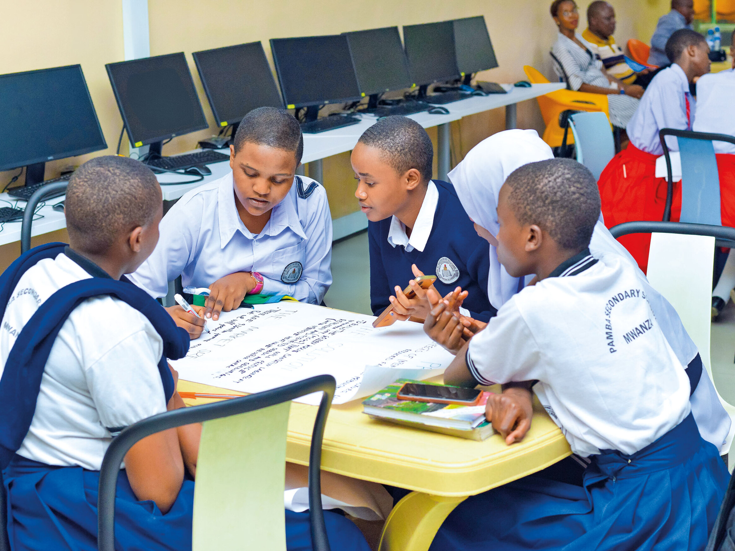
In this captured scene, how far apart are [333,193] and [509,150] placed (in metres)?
3.16

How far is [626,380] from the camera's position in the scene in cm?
118

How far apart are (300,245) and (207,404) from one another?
123cm

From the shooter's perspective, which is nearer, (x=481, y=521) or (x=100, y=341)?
(x=100, y=341)

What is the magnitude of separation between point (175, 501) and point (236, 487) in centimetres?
15

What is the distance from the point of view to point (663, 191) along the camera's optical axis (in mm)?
3652

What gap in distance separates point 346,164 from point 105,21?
1.88 metres

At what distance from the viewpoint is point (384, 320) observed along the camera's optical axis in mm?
1673

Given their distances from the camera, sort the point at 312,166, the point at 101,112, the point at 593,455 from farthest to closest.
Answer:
the point at 312,166 > the point at 101,112 > the point at 593,455

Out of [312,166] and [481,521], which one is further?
[312,166]

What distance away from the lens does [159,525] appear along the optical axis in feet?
3.56

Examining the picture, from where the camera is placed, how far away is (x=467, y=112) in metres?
4.52

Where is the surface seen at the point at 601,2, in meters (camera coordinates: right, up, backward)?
(2.05, 2.40, -6.89)

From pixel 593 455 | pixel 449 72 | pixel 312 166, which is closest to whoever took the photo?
pixel 593 455

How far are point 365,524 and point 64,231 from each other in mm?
2141

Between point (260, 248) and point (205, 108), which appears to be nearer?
point (260, 248)

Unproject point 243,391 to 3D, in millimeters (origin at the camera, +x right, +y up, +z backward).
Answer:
(-217, -202, -1363)

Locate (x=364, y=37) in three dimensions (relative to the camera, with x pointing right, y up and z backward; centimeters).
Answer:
(-2, 134, -440)

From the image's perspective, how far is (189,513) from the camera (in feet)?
3.63

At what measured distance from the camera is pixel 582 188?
126 cm

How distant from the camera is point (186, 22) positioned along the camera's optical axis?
360 centimetres

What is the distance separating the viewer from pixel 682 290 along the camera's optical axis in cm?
190

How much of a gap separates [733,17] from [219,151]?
25.8ft
